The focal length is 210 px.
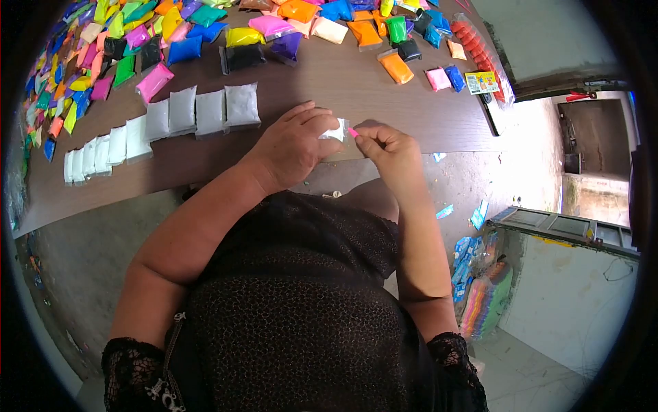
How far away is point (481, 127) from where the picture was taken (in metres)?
0.41

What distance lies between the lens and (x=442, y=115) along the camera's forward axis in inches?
14.64

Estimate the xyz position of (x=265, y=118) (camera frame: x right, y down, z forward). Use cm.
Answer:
(-8.8, -11.8, 28.3)

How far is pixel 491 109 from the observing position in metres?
0.41

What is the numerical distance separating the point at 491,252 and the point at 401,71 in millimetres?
1656

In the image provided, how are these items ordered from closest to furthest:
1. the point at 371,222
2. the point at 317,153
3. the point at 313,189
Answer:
the point at 317,153 < the point at 371,222 < the point at 313,189

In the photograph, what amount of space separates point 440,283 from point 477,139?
371 millimetres

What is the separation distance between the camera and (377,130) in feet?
0.95

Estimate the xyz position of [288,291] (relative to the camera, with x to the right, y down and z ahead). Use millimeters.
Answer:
(-38, 91, 194)

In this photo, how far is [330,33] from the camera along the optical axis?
0.901 feet

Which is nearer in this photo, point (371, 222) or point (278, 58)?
point (278, 58)

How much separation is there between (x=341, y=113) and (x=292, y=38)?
0.494 feet

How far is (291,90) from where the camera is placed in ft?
0.95

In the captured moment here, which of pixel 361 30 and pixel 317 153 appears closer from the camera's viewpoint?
pixel 317 153

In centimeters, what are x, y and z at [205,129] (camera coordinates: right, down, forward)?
(-17.1, -9.8, 25.2)

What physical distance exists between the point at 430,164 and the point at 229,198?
1186 millimetres

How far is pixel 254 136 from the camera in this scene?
284mm

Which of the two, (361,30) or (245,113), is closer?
(245,113)

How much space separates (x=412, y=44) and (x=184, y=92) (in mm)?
419

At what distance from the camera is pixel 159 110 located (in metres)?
0.22

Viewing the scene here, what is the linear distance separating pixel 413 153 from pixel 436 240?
0.14 meters

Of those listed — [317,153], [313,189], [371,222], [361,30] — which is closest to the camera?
[317,153]

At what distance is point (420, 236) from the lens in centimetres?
28.2
